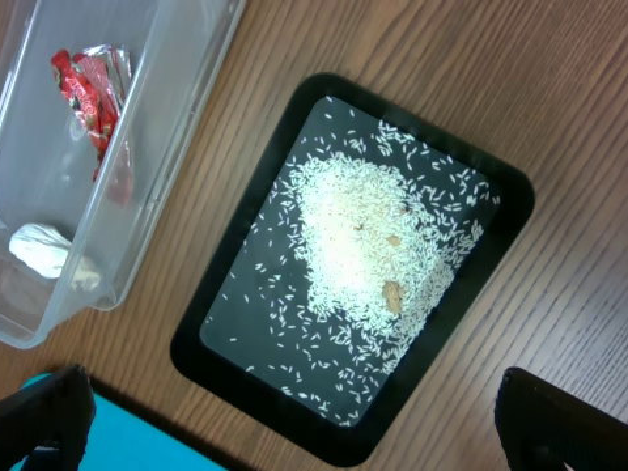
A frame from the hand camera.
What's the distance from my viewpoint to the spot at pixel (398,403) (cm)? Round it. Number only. 37
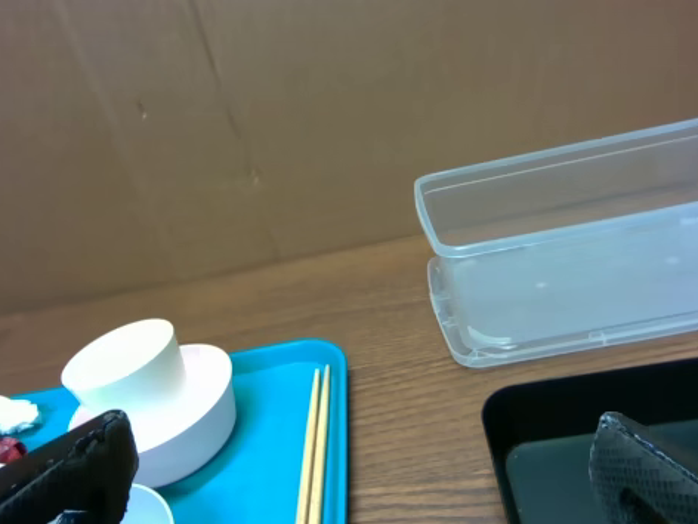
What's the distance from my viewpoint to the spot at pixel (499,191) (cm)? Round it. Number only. 49
